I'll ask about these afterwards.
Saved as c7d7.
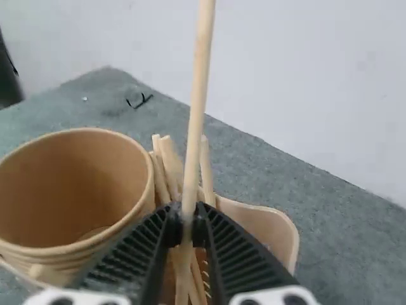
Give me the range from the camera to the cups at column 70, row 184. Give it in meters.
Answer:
The cups at column 70, row 184 sit about 0.184 m away.
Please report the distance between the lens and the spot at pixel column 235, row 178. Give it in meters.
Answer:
Depth: 0.364 m.
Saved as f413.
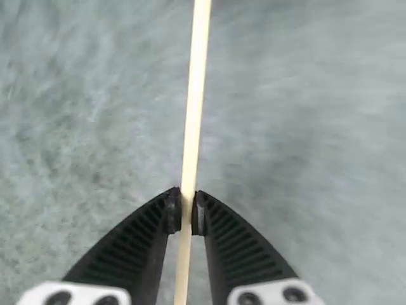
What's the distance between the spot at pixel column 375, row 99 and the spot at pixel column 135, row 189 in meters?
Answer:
Approximately 0.201 m.
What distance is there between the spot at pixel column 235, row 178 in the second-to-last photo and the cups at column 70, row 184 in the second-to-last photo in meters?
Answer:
Roughly 0.218 m.
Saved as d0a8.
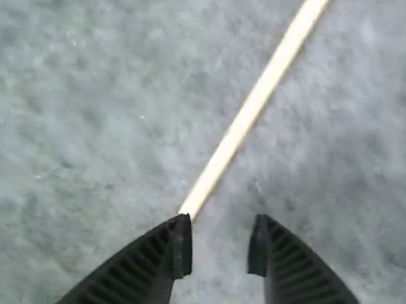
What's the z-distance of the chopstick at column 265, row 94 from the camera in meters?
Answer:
About 0.134 m from the camera.
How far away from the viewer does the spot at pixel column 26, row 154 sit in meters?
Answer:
Somewhere near 0.143 m.
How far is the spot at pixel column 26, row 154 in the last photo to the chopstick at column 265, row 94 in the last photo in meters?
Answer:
About 0.086 m, straight-line.
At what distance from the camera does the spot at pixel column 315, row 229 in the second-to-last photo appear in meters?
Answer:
The camera is 0.257 m from the spot at pixel column 315, row 229 in the second-to-last photo.
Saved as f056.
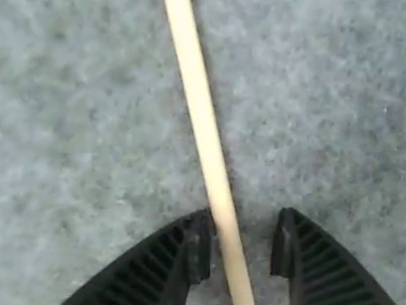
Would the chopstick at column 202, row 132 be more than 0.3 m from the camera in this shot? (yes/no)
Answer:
No.
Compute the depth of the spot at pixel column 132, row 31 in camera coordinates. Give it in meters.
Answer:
0.107 m from the camera.
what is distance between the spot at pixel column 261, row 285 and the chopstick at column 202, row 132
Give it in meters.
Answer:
The distance is about 0.047 m.
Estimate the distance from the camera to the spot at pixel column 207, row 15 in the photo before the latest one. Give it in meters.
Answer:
Around 0.131 m.
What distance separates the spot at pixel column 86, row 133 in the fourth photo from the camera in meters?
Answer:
0.110 m, roughly.
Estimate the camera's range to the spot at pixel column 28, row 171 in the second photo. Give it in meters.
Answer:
That's 0.183 m.
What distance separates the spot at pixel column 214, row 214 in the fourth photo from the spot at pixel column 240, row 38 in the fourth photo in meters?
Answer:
Best guess: 0.046 m.
